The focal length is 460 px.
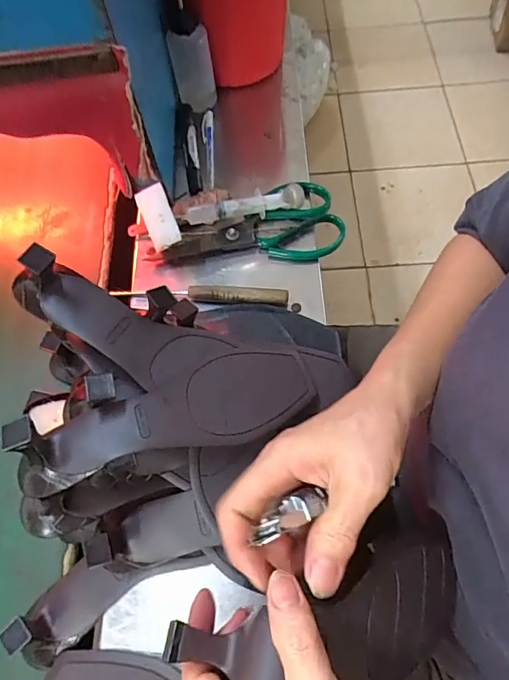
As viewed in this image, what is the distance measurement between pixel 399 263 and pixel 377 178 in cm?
35.8

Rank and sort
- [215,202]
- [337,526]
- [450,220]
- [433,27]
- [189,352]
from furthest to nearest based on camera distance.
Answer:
1. [433,27]
2. [450,220]
3. [215,202]
4. [189,352]
5. [337,526]

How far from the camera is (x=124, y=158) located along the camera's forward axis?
17.51 inches

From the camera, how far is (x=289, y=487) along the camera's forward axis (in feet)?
0.851

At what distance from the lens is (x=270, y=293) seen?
17.80 inches

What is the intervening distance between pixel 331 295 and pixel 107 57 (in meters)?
1.081

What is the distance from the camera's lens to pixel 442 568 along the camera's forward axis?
310mm

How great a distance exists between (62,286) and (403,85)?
1.849 meters

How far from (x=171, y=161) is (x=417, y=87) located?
1660 millimetres

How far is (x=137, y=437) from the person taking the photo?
1.028ft

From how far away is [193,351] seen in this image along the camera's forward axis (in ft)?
1.248

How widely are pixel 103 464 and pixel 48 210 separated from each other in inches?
15.22

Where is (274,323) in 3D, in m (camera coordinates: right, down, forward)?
(0.019, -0.016, 0.442)

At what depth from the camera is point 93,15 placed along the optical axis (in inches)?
13.24

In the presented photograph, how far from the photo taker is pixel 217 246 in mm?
490

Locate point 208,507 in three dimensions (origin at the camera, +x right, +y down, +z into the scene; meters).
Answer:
(-0.035, 0.125, 0.345)

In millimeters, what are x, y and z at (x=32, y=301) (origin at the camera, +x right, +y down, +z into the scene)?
(-171, -30, 353)

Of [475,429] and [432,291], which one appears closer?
[475,429]

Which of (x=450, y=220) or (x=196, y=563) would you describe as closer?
(x=196, y=563)

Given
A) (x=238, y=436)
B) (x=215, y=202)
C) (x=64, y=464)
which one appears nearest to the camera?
(x=64, y=464)

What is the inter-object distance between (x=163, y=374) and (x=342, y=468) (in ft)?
0.555

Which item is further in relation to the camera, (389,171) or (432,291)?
(389,171)

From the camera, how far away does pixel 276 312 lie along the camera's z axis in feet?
1.484
